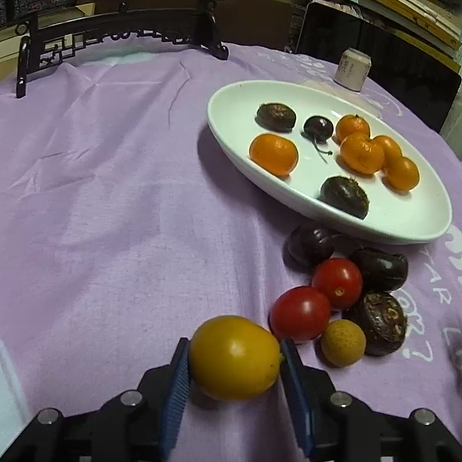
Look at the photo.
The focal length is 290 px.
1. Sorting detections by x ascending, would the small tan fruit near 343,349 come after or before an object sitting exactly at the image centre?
after
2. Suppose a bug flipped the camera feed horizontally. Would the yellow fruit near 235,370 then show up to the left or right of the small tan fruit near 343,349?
right
